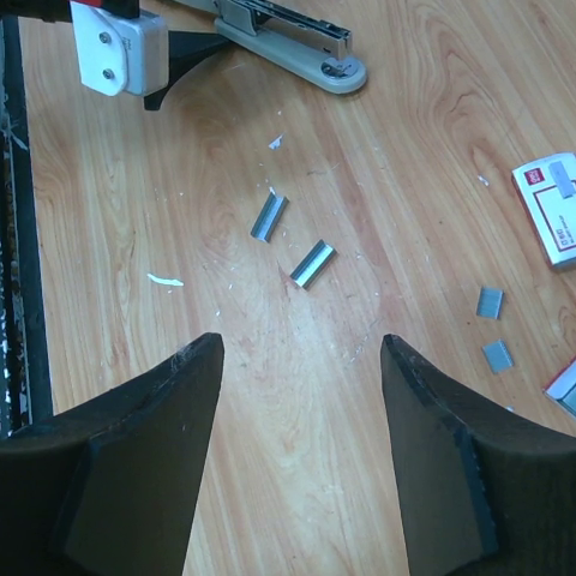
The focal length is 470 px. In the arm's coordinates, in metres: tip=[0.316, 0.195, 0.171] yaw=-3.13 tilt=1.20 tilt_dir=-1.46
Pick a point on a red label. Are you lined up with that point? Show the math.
Red label: pixel (533, 174)
Spot straight below the gripper: (365, 394)
Offset right in the image: about 0.113 m
Offset up in the image: about 0.133 m
Image right, in the arm's axes = (cos(yaw), sin(yaw)) = (cos(-3.13), sin(-3.13)) = (-1.000, -0.012)
Image up, in the arm's axes = (-sin(yaw), cos(yaw)) = (0.012, -1.000)
Move = offset right * image right + offset up * image up = 0.113 * (-1.000, -0.012) + 0.133 * (0.012, -1.000) = (-0.111, -0.134) m
Goal = tip + move = (0.316, 0.195) + (-0.111, -0.134) = (0.205, 0.061) m
Length of the move = sqrt((-0.111)^2 + (-0.134)^2) = 0.174 m
Lined up (within 0.02 m)? 0.174 >= 0.02, so no
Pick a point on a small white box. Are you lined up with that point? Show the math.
Small white box: pixel (559, 201)
Spot straight below the gripper: (365, 394)
Offset right in the image: about 0.124 m
Offset up in the image: about 0.112 m
Image right, in the arm's axes = (cos(yaw), sin(yaw)) = (cos(-3.13), sin(-3.13)) = (-1.000, -0.012)
Image up, in the arm's axes = (-sin(yaw), cos(yaw)) = (0.012, -1.000)
Move = offset right * image right + offset up * image up = 0.124 * (-1.000, -0.012) + 0.112 * (0.012, -1.000) = (-0.123, -0.113) m
Goal = tip + move = (0.316, 0.195) + (-0.123, -0.113) = (0.193, 0.082) m
Length of the move = sqrt((-0.123)^2 + (-0.113)^2) = 0.167 m
Lined up (within 0.02 m)? 0.167 >= 0.02, so no
